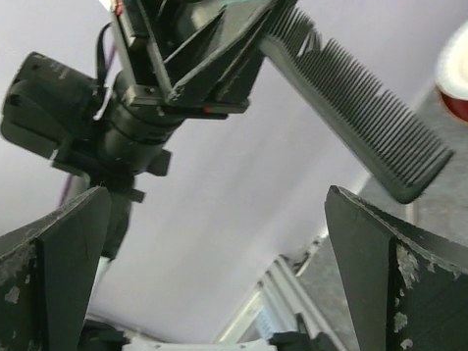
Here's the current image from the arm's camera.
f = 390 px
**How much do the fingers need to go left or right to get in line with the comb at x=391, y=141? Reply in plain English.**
6.0cm to the right, roughly.

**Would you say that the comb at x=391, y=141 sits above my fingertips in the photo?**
Yes.

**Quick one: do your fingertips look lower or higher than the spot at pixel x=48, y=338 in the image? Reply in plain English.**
In the image, the fingertips appear higher than the spot at pixel x=48, y=338.

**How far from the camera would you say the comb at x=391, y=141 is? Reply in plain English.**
About 13.2cm.

